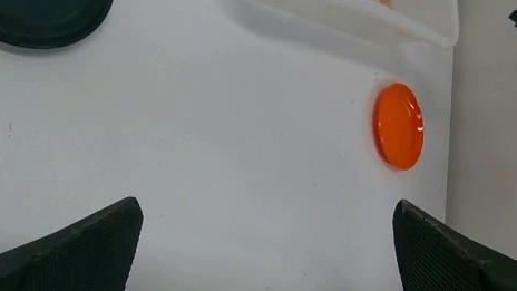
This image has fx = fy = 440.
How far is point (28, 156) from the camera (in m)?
0.351
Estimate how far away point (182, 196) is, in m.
0.451
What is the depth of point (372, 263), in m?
0.693
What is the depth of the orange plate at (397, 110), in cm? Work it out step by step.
Actual span ≈ 14.8 cm
Edge pixels: (398, 83), (398, 168)
Span in the image = 168 - 83 = 85 px
Distance = focal length * actual span / span in the image = 440 * 14.8 / 85 = 76.6 cm
